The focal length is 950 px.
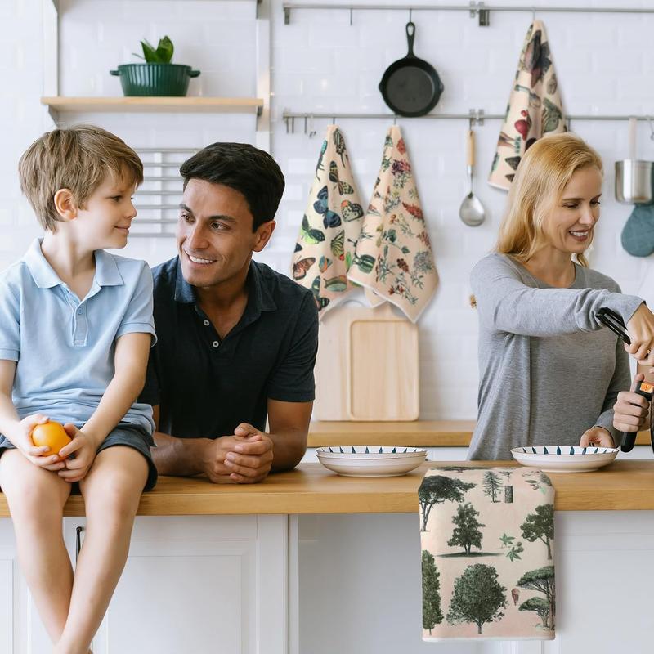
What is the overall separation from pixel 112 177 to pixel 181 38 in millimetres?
2064

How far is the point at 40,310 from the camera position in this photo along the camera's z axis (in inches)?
60.1

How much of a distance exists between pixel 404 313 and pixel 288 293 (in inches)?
62.4

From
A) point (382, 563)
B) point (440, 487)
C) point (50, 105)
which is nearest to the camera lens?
point (440, 487)

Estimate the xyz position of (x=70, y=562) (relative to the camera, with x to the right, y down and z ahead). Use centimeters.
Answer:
(-37, 34, 138)

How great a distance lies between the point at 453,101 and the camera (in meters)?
3.53

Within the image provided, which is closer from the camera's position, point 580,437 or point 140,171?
point 140,171

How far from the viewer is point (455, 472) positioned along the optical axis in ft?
5.03

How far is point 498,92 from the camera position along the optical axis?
3541 mm

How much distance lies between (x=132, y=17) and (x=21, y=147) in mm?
624

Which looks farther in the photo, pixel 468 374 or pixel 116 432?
pixel 468 374

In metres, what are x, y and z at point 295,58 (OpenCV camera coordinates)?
(-0.12, -0.99, 3.50)

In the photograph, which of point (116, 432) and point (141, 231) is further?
point (141, 231)

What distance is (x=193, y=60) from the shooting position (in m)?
3.47

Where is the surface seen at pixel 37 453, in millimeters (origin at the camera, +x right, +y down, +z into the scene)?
(-416, 181, 1358)

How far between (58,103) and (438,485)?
2352 millimetres

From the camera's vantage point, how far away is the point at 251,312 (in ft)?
6.09

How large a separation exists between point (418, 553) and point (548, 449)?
33cm

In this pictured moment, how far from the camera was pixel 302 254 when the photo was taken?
345 cm

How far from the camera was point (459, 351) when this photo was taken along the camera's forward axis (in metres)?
3.53

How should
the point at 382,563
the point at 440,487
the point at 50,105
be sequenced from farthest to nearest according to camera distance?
the point at 50,105, the point at 382,563, the point at 440,487

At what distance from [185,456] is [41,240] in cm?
45

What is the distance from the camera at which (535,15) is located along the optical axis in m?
3.54
